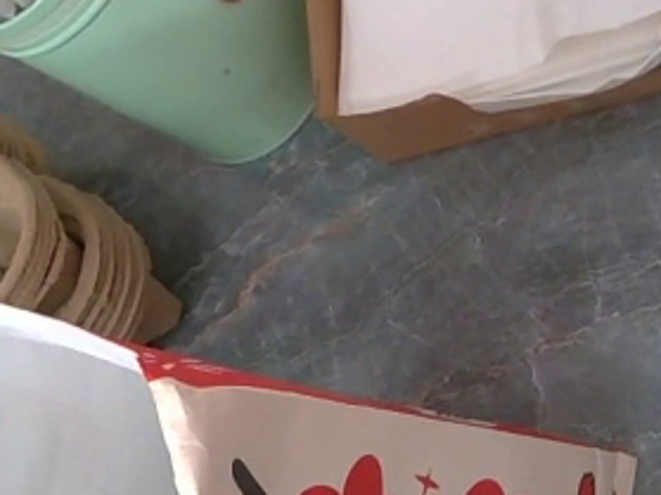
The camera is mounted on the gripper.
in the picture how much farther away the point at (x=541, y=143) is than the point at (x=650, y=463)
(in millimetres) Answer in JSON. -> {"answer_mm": 61}
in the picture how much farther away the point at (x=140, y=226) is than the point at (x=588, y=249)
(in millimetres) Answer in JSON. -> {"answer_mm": 147}
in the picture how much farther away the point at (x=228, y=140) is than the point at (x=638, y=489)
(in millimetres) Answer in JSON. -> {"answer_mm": 131}
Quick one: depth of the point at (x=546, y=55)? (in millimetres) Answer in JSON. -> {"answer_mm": 366}
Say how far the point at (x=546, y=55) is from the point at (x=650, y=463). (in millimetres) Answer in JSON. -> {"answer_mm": 162}
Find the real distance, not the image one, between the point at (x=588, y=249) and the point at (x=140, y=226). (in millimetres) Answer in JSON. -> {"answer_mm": 259}
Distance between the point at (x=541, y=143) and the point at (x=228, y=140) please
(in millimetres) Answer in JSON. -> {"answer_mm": 159}
